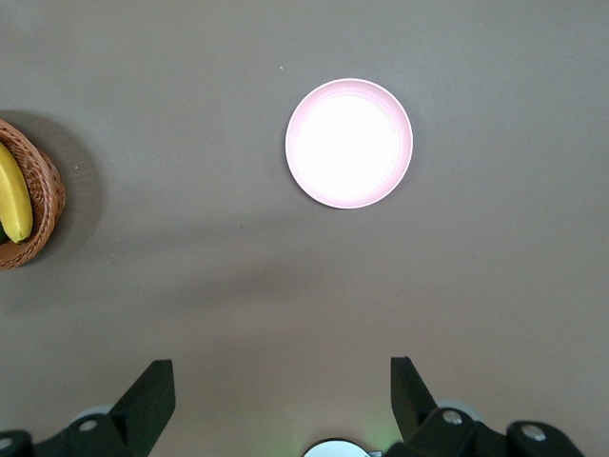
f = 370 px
Please report how much more distance separates the camera from the spot at pixel 440,198 than from the spot at pixel 467,427. Use m.
Just about 0.509 meters.

Find the distance between the spot at pixel 440,198 and the spot at pixel 459,59. Use m.
Close to 0.217 meters.

If I'm looking through this camera, how far away is the spot at pixel 429,219? Use m.
It's roughly 0.615 meters from the lens.

